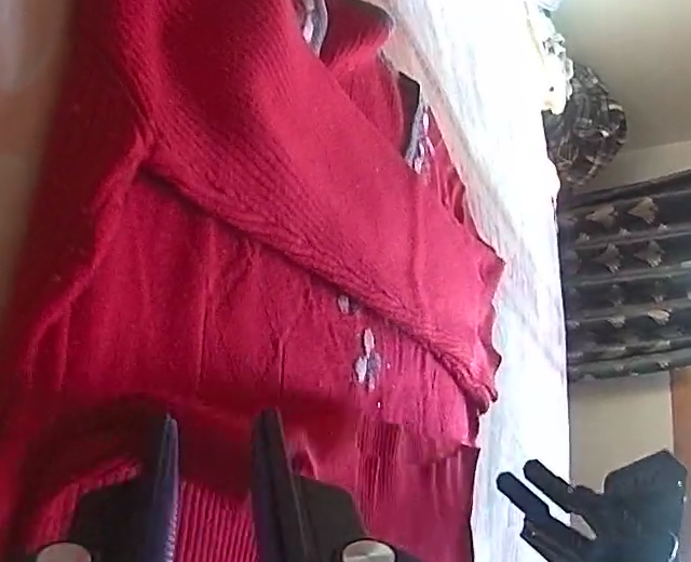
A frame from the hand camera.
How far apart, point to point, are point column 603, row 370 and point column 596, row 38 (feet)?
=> 4.4 ft.
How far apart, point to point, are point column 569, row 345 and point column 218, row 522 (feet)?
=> 9.2 ft.
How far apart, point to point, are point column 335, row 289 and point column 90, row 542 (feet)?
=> 0.7 ft.
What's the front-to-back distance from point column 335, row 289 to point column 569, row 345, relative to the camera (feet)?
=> 8.2 ft.
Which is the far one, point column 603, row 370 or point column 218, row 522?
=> Point column 603, row 370.
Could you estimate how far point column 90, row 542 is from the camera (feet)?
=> 0.3 ft.
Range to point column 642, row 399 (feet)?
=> 8.7 ft.
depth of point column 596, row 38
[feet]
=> 7.8 ft.
